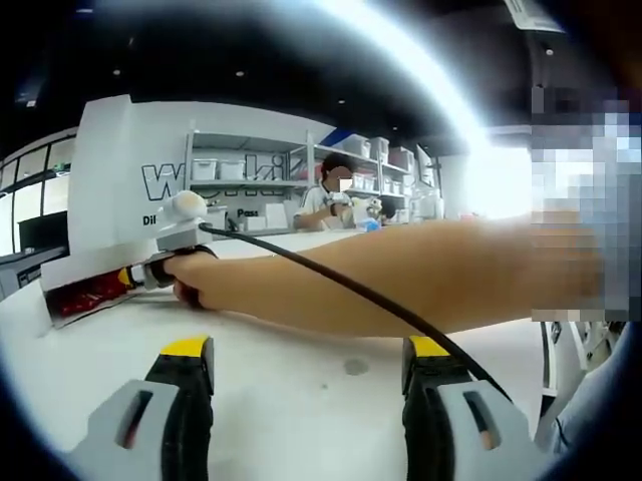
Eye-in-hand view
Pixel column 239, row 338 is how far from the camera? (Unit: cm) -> 20.8 centimeters.
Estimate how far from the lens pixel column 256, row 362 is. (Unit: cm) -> 16.9 centimeters.
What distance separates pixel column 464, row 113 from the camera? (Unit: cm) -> 288.3 centimeters.
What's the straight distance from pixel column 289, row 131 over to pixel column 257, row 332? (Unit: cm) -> 354.4 centimeters.
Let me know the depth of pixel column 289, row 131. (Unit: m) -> 3.151 meters.
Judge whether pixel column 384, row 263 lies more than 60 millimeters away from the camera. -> Yes.
